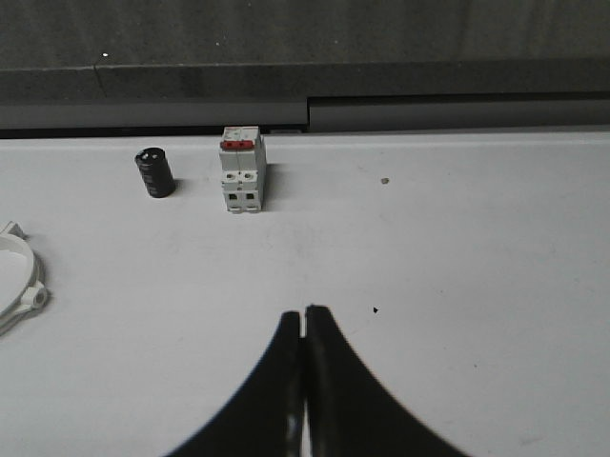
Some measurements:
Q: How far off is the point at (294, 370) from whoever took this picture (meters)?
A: The camera is 0.086 m from the point at (294, 370).
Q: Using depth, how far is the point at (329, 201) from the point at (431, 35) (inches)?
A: About 8.8 in apart.
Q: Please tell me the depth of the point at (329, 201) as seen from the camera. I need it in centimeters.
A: The camera is 48.6 cm from the point at (329, 201).
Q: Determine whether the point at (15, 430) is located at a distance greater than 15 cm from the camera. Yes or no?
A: yes
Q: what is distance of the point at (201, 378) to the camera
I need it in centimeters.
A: Somewhere near 35.5 cm.
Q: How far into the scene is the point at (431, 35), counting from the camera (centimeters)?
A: Depth: 52.7 cm.
